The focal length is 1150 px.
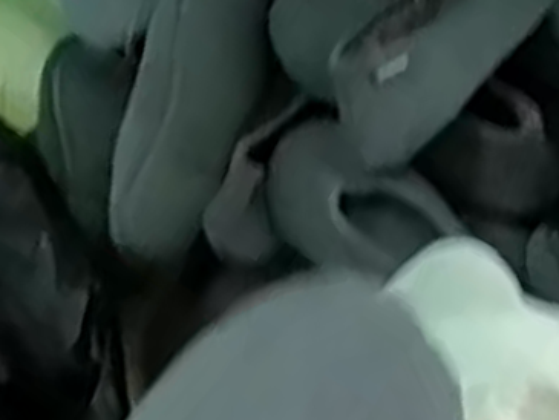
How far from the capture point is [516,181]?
751 mm

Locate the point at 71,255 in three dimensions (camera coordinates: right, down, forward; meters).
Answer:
(-0.138, 0.030, 0.777)

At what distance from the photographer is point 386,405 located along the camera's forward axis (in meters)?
0.32

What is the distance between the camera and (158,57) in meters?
0.80

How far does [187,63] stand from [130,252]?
0.14 m

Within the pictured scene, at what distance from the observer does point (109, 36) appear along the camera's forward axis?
916 mm

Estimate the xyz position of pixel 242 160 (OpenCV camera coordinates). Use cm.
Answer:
(-2.4, -3.3, 76.8)

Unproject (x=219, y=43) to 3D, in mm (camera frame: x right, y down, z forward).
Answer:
(-42, -119, 829)

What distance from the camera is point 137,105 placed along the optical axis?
80.1 centimetres

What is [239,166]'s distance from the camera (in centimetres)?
76.8

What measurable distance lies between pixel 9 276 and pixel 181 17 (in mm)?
213

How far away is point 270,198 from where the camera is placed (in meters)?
0.77

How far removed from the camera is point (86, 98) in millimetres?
882

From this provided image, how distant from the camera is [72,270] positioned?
2.539ft

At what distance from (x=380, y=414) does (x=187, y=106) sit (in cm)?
51.6
